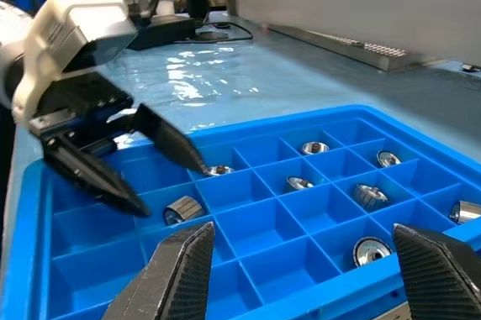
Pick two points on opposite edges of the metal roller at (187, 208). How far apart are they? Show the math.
Actual size ≈ 3.0 cm
Edges: (164, 216), (200, 204)
Size in pixels = √((200 - 164)² + (216 - 204)²) = 38 px
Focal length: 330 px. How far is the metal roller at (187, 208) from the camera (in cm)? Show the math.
Distance = focal length · actual size / size in pixels = 330 · 3.0 / 38 = 26.1 cm
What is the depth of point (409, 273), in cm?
9.5
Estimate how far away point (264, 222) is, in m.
0.28
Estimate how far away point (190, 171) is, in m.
0.29
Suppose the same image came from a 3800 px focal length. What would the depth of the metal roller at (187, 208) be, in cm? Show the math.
Distance = focal length · actual size / size in pixels = 3800 · 3.0 / 38 = 300.0 cm
